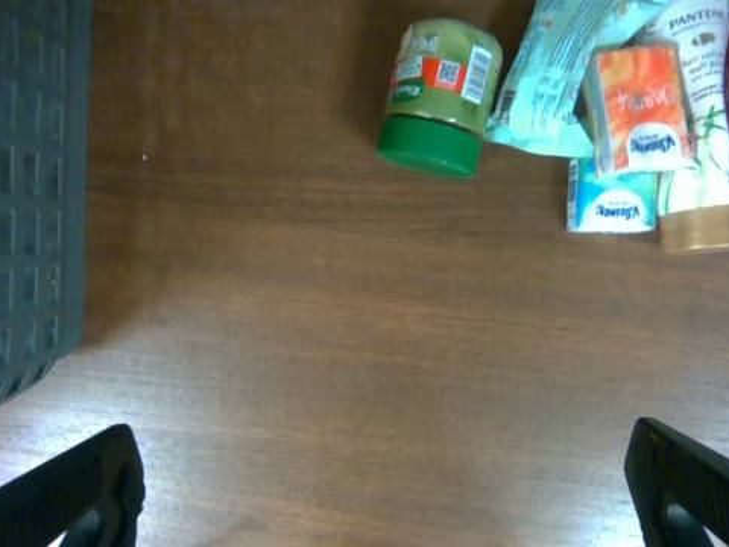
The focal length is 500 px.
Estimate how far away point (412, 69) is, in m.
0.301
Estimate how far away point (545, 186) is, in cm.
36.0
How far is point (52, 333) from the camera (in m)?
0.349
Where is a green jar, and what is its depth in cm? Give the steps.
Position in the image: (441, 91)
Edge pixels: (391, 83), (490, 108)
Span in pixels = sqrt((490 - 391)**2 + (108 - 83)**2) = 102 px
Physical span ~ 6.4 cm
Depth = focal length * physical span / span in pixels = 500 * 6.4 / 102 = 31.4 cm
